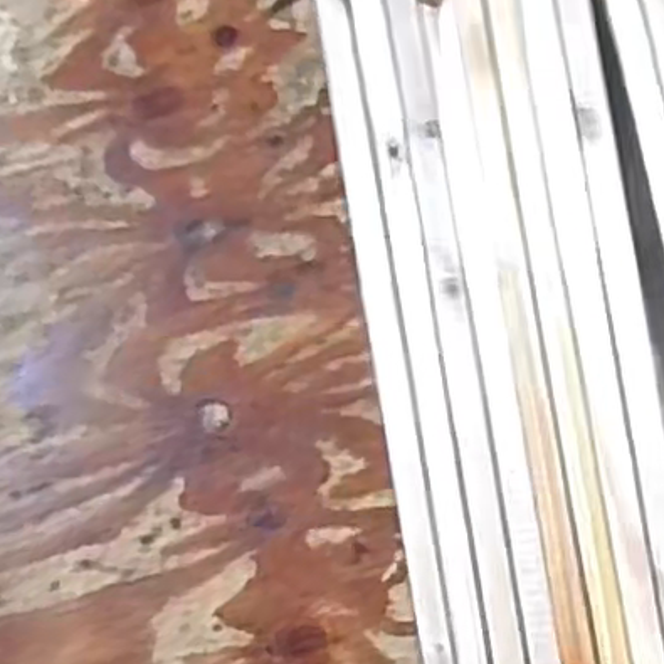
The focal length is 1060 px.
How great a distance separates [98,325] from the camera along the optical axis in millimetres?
619

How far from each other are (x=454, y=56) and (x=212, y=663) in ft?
1.092

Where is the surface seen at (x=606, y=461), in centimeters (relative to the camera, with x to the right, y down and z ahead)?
(12.4, 5.8, 46.4)

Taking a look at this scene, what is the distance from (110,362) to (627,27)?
0.324 metres

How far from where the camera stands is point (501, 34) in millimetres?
511

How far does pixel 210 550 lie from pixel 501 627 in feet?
0.597

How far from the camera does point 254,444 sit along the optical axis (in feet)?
1.911

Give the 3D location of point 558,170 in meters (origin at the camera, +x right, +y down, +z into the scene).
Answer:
(0.105, -0.073, 0.492)

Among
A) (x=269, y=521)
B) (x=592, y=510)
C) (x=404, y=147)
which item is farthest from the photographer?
(x=269, y=521)

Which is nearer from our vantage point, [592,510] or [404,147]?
[592,510]

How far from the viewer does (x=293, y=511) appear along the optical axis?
0.568 metres

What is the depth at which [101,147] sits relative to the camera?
0.636 metres

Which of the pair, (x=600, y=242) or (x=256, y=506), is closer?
(x=600, y=242)

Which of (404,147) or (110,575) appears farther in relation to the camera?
(110,575)

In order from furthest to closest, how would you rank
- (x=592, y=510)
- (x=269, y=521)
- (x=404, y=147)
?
(x=269, y=521)
(x=404, y=147)
(x=592, y=510)

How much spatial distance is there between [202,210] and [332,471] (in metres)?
0.161

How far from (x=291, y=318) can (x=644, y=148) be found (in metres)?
0.207

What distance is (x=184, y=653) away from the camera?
0.571m

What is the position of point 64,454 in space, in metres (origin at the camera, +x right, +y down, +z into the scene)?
(-0.147, 0.071, 0.615)

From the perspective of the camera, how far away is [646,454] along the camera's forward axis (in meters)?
0.460

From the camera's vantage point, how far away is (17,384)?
632 millimetres

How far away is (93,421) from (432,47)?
273 mm

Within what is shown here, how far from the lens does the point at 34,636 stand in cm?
60.0
